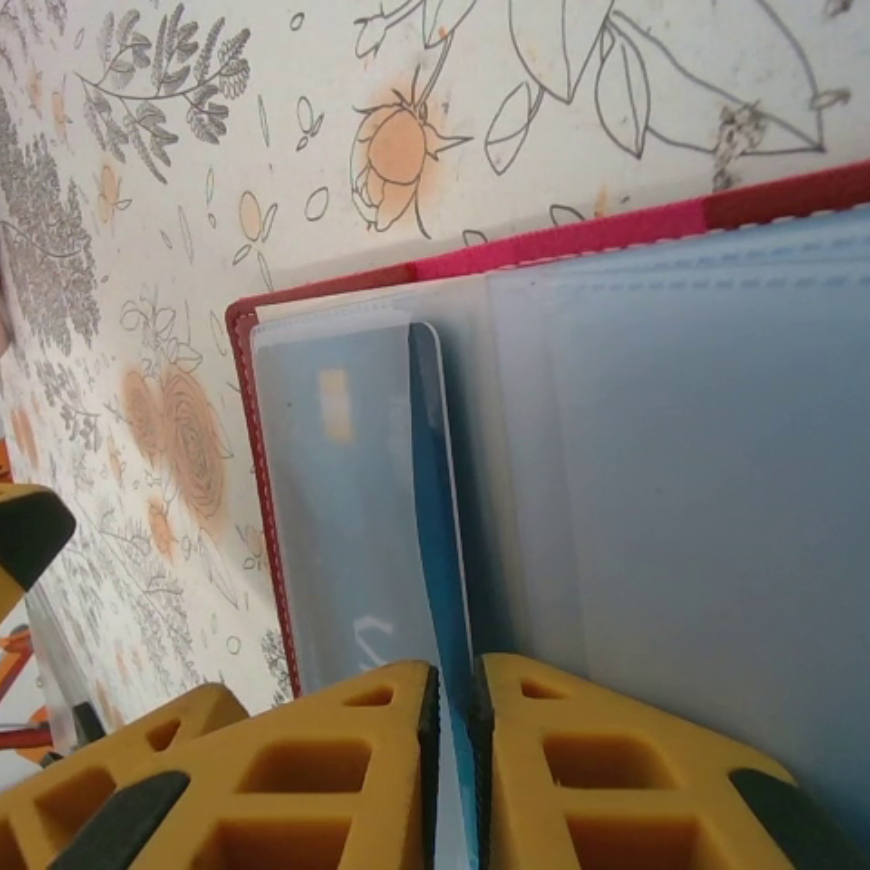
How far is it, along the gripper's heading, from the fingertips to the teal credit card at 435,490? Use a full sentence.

The forward distance from the fingertips along the gripper's pointing direction to the teal credit card at 435,490 is 0.013 meters.

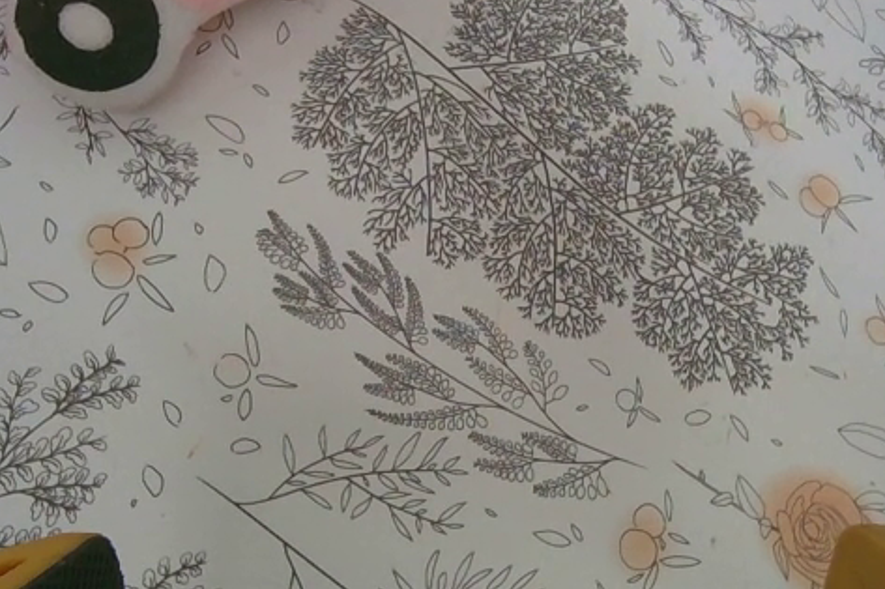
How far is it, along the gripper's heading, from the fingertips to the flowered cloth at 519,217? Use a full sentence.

The forward distance from the fingertips along the gripper's pointing direction to the flowered cloth at 519,217 is 0.119 meters.

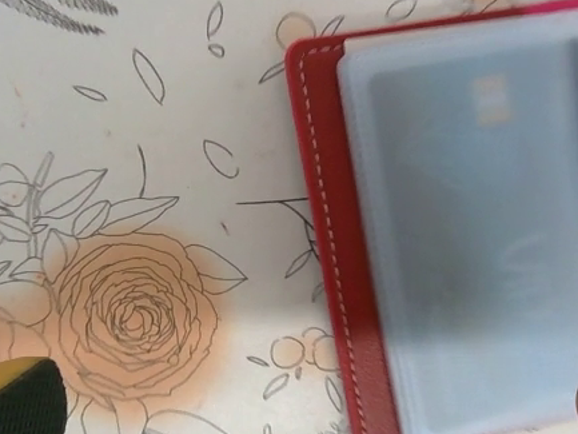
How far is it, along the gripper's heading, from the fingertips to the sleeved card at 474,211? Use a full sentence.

The forward distance from the fingertips along the gripper's pointing direction to the sleeved card at 474,211 is 0.038 meters.

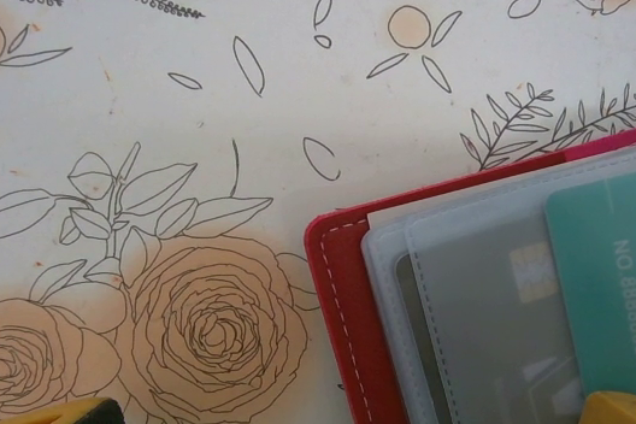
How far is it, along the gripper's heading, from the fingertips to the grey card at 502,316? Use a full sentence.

The forward distance from the fingertips along the gripper's pointing direction to the grey card at 502,316 is 0.006 meters.

